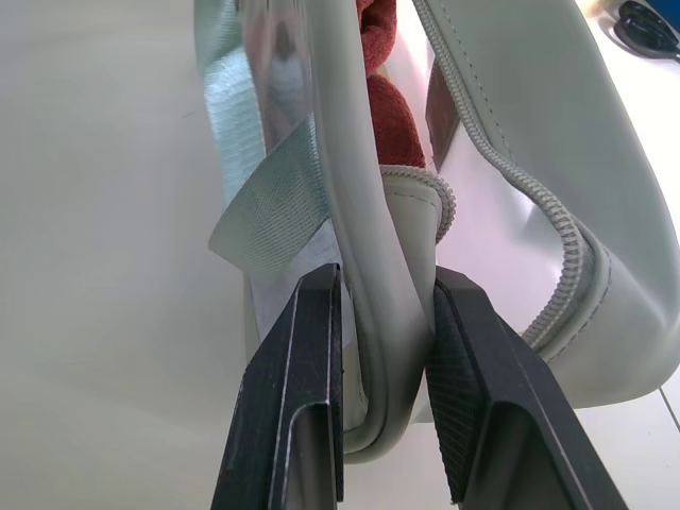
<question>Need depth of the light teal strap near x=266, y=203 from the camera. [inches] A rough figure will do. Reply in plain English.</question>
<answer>Seen from the camera, the light teal strap near x=266, y=203 lies at a depth of 5 in.</answer>
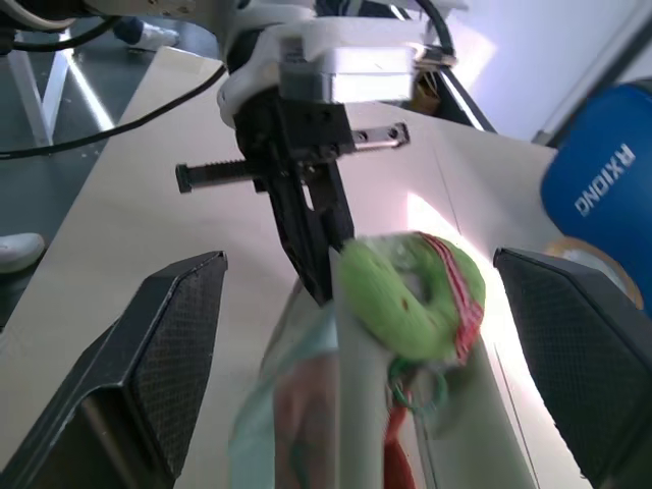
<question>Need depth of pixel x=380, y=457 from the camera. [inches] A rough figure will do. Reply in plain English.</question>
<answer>Seen from the camera, pixel x=380, y=457 lies at a depth of 4 in.</answer>
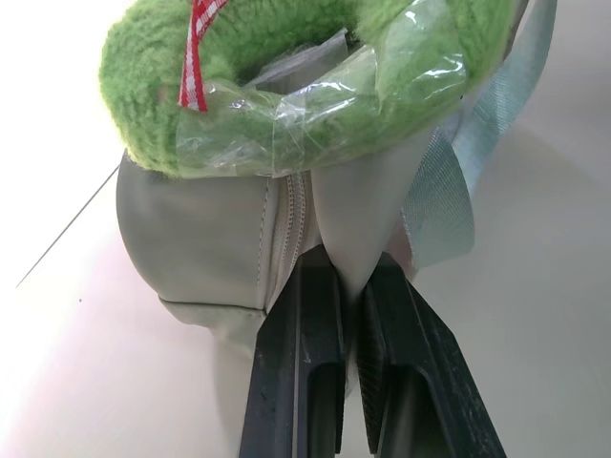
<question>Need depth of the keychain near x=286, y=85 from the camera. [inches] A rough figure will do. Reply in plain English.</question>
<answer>Seen from the camera, the keychain near x=286, y=85 lies at a depth of 3 in.</answer>
